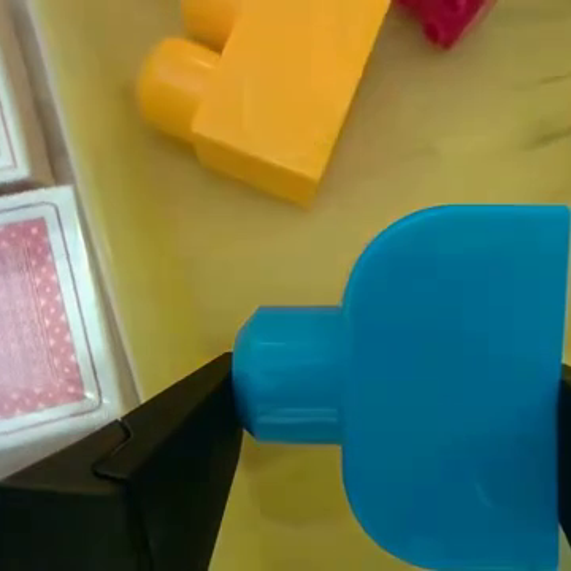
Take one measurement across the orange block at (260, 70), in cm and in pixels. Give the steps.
Physical span ≈ 5.3 cm
Opposite edges: (177, 38), (350, 105)
Span in the image = sqrt((350 - 177)^2 + (105 - 38)^2) = 186 px
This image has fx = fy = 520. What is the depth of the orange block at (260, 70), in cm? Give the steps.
Distance from the camera = focal length * physical span / span in the image = 520 * 5.3 / 186 = 14.8 cm
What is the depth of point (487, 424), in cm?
8.7
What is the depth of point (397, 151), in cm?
18.0
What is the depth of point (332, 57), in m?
0.140
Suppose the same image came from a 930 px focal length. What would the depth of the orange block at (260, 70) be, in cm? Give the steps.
Distance from the camera = focal length * physical span / span in the image = 930 * 5.3 / 186 = 26.5 cm
